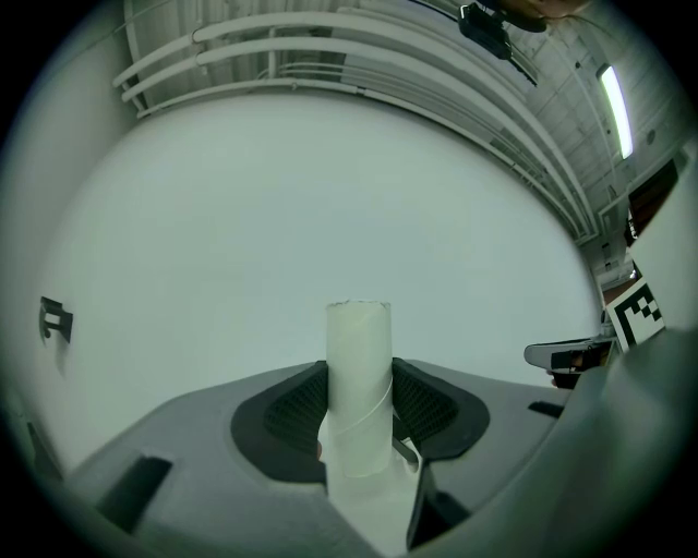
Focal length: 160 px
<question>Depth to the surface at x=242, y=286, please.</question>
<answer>10.5 inches</answer>
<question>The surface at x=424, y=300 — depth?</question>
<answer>13.1 inches</answer>
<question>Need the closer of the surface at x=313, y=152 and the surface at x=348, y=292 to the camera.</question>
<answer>The surface at x=348, y=292</answer>
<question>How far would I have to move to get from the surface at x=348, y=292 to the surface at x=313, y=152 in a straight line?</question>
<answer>18.3 inches</answer>
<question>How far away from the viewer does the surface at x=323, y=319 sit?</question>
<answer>11.0 inches</answer>
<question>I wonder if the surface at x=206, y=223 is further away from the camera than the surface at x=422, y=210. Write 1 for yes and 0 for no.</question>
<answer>0</answer>
